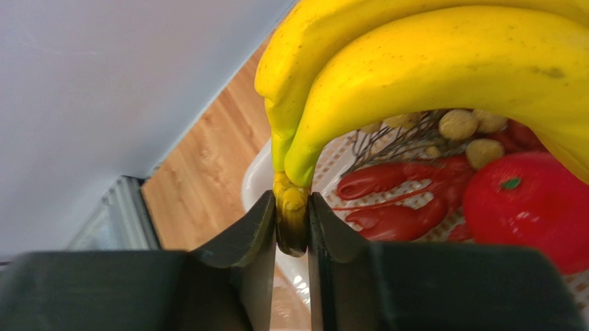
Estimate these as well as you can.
* **point (408, 46) depth value (centimetres):** 8.2
* **direct distance point (553, 54)–point (368, 59) (centimetres):** 4.5
* **point (532, 196) minus point (368, 59) depth (centimetres):** 9.9
* **more distant: point (553, 54) or point (65, 147):** point (65, 147)
* **point (207, 32) depth from viewpoint (centimetres):** 47.8
